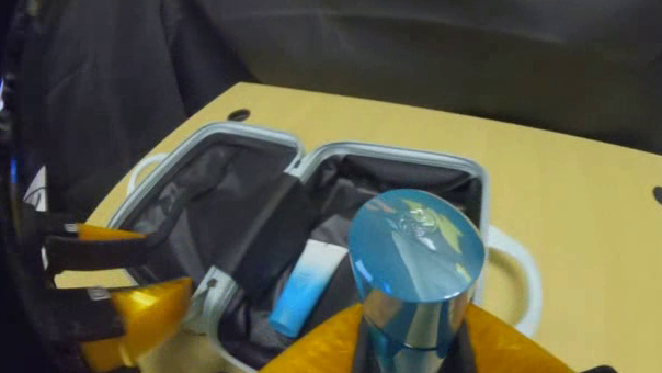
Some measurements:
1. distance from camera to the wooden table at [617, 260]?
32.1 centimetres
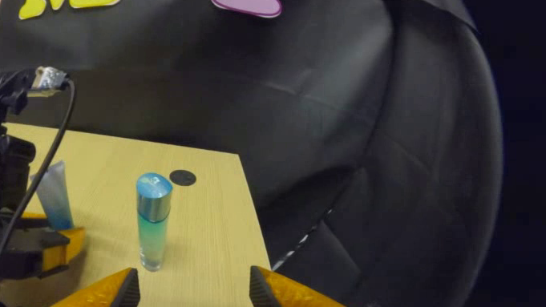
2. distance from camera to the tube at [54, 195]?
20.0 centimetres
